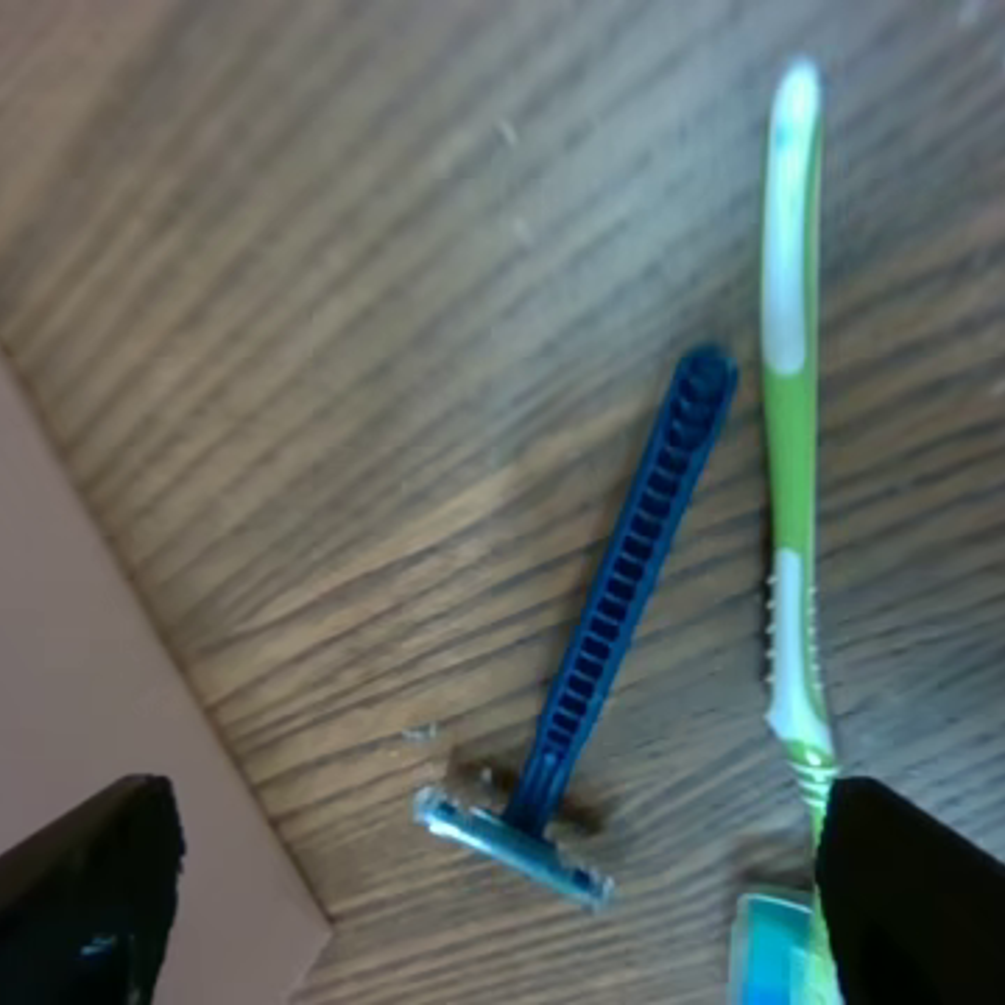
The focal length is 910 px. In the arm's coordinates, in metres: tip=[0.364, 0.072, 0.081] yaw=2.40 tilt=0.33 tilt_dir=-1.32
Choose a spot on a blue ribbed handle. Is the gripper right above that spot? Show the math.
Blue ribbed handle: at (688, 428)
Where the gripper would land: (609, 568)
Error right in the picture ≈ 0.013 m
Error up in the picture ≈ 0.028 m
Picture right, in the arm's axes = (cos(yaw), sin(yaw)) = (cos(2.40), sin(2.40)) = (-0.737, 0.675)
Picture up, in the arm's axes = (-sin(yaw), cos(yaw)) = (-0.675, -0.737)
Move = error right × picture right + error up × picture up = 0.013 × (-0.737, 0.675) + 0.028 × (-0.675, -0.737) = (-0.028, -0.012) m
Goal = tip + move = (0.364, 0.072) + (-0.028, -0.012) = (0.336, 0.060) m
Length of the move = √((-0.028)² + (-0.012)²) = 0.030 m
Lined up (within 0.02 m)? 0.030 ≥ 0.02, so no
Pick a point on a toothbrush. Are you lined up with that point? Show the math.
Toothbrush: at (799, 721)
Where the gripper would land: (609, 568)
Error right in the picture ≈ 0.038 m
Error up in the picture ≈ -0.028 m
Picture right, in the arm's axes = (cos(yaw), sin(yaw)) = (cos(2.40), sin(2.40)) = (-0.737, 0.675)
Picture up, in the arm's axes = (-sin(yaw), cos(yaw)) = (-0.675, -0.737)
Move = error right × picture right + error up × picture up = 0.038 × (-0.737, 0.675) + (-0.028) × (-0.675, -0.737) = (-0.009, 0.046) m
Goal = tip + move = (0.364, 0.072) + (-0.009, 0.046) = (0.355, 0.118) m
Length of the move = √((-0.009)² + 0.046²) = 0.047 m
Lined up (within 0.02 m)? 0.047 ≥ 0.02, so no
